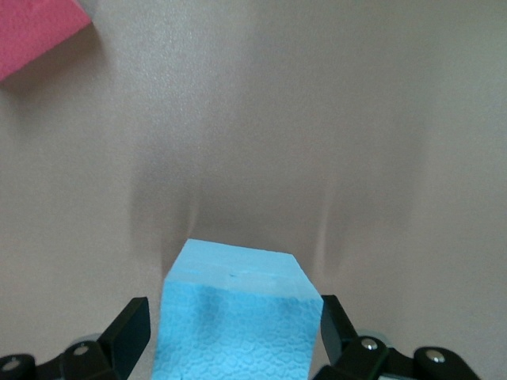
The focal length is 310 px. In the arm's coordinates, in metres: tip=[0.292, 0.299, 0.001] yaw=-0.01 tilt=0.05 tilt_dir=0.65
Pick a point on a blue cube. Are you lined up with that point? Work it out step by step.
Blue cube: pixel (235, 313)
Going straight down, the gripper lands at: (235, 302)
Offset right in the picture: about 0.002 m
Offset up in the picture: about 0.021 m, ignoring height (the point only appears below the landing spot because of the viewpoint)
Picture right, in the arm's axes = (cos(yaw), sin(yaw)) = (cos(-0.01), sin(-0.01)) = (1.000, -0.010)
Picture up, in the arm's axes = (-sin(yaw), cos(yaw)) = (0.010, 1.000)
Move = offset right * picture right + offset up * picture up = 0.002 * (1.000, -0.010) + 0.021 * (0.010, 1.000) = (0.002, 0.021) m
Target = tip + move = (0.292, 0.299) + (0.002, 0.021) = (0.294, 0.320) m
Distance to move = sqrt(0.002^2 + 0.021^2) = 0.021 m
Lined up (within 0.02 m)? 0.021 >= 0.02, so no
